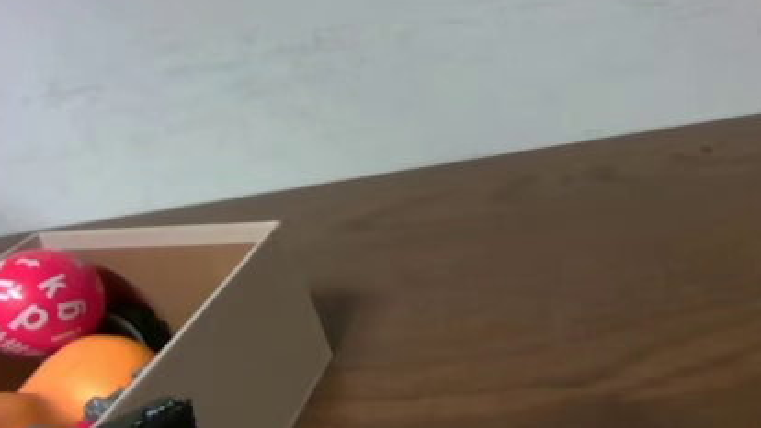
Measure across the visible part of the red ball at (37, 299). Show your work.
Physical size: about 6.1 cm
Endpoints: (37, 250), (37, 355)
Size in the image = 355 - 250 = 105 px
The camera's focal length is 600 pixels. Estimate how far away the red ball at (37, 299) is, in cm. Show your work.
Distance from the camera = focal length * physical size / size in the image = 600 * 6.1 / 105 = 34.9 cm
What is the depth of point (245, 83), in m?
0.578
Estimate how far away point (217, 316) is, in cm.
28.8
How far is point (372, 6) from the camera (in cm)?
54.1
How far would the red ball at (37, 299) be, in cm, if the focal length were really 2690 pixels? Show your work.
Distance from the camera = focal length * physical size / size in the image = 2690 * 6.1 / 105 = 156.3 cm
